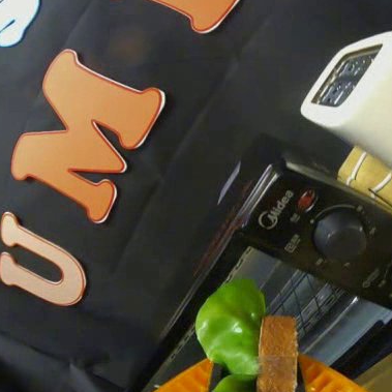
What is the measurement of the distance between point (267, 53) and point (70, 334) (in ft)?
3.204

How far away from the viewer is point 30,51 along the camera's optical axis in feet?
2.028

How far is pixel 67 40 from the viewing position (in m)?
0.600

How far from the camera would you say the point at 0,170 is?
72.7cm

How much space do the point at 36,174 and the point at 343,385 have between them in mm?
753

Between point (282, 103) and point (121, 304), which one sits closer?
point (282, 103)

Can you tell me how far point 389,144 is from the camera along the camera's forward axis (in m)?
0.233

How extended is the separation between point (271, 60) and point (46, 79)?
457 millimetres

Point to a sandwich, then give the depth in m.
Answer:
(263, 391), 0.098 m

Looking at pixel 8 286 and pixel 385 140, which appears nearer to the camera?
pixel 385 140

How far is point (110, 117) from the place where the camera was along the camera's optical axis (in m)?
0.642

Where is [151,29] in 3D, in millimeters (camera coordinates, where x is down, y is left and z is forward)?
(-364, 98, 573)

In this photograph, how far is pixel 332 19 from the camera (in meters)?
0.517

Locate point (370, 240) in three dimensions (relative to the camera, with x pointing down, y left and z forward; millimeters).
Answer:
(30, -104, 182)

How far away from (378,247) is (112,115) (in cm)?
57.8

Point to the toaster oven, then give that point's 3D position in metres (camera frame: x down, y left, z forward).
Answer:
(335, 247), at (0.034, -0.080, 0.180)

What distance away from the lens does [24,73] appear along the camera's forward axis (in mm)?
637

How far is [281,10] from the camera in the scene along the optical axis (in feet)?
1.733
